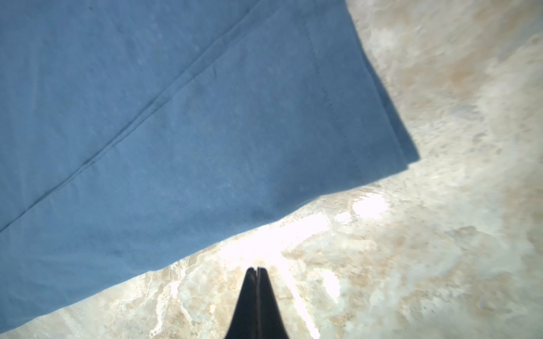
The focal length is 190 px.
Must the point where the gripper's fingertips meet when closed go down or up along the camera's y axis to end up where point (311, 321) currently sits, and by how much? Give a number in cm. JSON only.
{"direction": "down", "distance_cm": 6.3}

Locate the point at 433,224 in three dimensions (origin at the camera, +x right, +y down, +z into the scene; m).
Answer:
(0.101, 0.030, 0.111)

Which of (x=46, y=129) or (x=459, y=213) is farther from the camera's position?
(x=46, y=129)

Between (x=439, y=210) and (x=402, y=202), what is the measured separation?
20 mm

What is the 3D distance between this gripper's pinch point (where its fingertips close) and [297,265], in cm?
5.3

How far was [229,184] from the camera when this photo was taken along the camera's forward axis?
0.129 m

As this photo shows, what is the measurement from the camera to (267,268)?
145 mm

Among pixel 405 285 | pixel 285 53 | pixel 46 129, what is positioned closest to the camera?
pixel 285 53

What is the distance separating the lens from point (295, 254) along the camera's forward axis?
136 millimetres

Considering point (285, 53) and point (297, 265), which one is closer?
point (285, 53)

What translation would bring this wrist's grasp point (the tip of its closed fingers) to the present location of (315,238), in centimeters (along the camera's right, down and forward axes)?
(3.7, -0.7, 3.4)

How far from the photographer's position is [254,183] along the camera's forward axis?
0.126 m

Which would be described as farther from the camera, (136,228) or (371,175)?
(136,228)

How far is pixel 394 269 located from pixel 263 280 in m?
0.098

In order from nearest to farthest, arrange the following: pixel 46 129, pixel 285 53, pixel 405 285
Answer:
pixel 285 53
pixel 405 285
pixel 46 129

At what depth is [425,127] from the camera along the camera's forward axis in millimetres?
98

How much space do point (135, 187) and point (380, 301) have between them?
0.639 ft

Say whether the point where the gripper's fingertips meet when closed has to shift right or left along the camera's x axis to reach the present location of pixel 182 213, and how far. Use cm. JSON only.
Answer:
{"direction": "left", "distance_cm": 5.9}

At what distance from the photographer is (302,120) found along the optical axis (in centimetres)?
10.8

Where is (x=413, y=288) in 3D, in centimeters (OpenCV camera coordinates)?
(10.1, 7.4, 12.6)

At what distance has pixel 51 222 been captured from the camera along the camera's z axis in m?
0.178

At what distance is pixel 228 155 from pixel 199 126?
0.082ft

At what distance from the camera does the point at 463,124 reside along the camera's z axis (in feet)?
0.309

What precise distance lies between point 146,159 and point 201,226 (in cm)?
6.1

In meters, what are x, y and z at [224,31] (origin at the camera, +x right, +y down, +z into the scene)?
(-0.019, -0.070, 0.103)

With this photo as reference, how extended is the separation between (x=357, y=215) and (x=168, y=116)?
13.3cm

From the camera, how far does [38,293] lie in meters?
0.226
